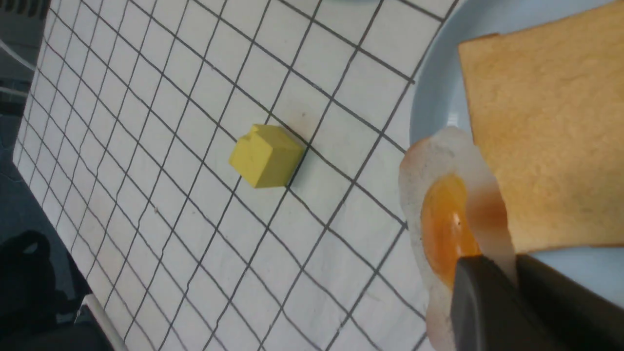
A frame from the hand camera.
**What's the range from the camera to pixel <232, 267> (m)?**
0.399 m

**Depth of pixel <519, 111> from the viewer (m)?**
0.207 m

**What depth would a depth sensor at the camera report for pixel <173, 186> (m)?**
0.450 m

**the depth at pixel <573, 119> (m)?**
0.194 m

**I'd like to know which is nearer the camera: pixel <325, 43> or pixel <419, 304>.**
Pixel <419, 304>

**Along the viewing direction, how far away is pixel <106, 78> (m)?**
0.525 m

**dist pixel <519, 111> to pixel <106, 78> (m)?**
0.479 m

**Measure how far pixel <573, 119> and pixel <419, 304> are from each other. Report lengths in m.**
0.152 m

